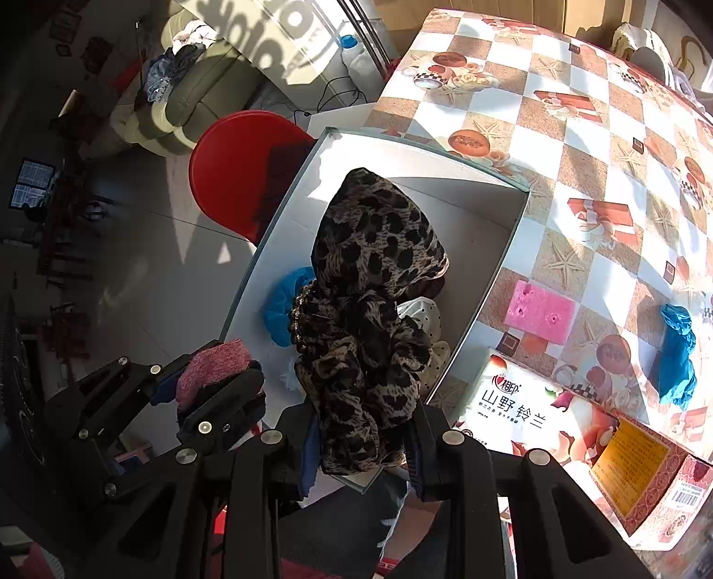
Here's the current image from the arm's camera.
Range to the pink sponge at <538, 313>? roughly 0.237 m
i need the depth for the printed carton at <587, 432> roughly 0.165 m
closer to camera: the spot at pixel <411, 71> or the spot at pixel <396, 143>? the spot at pixel <396, 143>
What depth would a depth sensor at the camera report for the leopard scrunchie at <369, 289>? roughly 0.099 m
How long would a straight line from the spot at pixel <564, 318> to the leopard scrunchie at <369, 289> be? roughly 0.240 m
How far into the scene is the spot at pixel <564, 318>, counting from the camera? roughly 0.228 m
